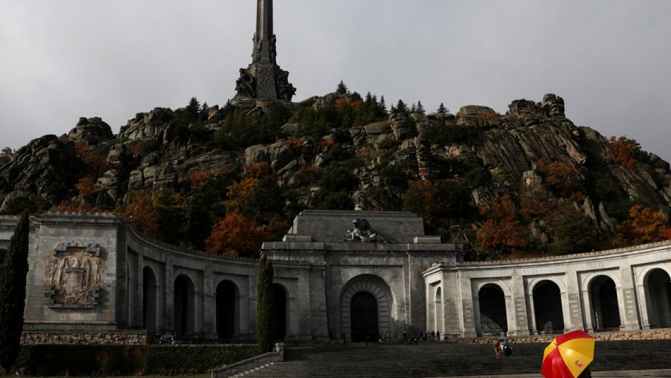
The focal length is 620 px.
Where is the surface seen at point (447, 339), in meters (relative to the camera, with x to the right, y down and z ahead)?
(7.52, 10.14, 42.13)

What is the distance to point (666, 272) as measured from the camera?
40137 mm

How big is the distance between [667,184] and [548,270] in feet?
145

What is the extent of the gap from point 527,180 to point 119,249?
5404cm

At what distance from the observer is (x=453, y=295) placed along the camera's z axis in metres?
43.3

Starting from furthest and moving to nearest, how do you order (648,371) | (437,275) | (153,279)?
(437,275) → (153,279) → (648,371)

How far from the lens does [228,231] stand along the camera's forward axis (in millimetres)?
56087

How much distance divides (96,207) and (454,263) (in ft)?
141

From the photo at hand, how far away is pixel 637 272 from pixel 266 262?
939 inches

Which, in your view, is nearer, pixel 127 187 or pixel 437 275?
pixel 437 275

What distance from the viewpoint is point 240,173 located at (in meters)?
79.0

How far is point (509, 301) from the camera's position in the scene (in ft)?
142

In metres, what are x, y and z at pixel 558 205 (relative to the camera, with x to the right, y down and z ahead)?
(24.96, 1.80, 70.21)

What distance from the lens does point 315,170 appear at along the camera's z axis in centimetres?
7843

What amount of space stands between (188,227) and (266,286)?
88.2 feet

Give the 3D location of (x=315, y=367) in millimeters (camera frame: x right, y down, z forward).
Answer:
(-894, 7804, 27224)

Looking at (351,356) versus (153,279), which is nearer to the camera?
(351,356)

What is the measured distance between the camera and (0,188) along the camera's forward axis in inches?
2760

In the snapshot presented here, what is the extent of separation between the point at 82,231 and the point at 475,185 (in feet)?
166

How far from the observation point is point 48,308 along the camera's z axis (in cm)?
2974

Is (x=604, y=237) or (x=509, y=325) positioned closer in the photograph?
(x=509, y=325)

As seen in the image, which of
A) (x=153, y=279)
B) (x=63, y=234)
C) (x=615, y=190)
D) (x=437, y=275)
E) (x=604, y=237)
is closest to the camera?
(x=63, y=234)

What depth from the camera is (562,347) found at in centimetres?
818
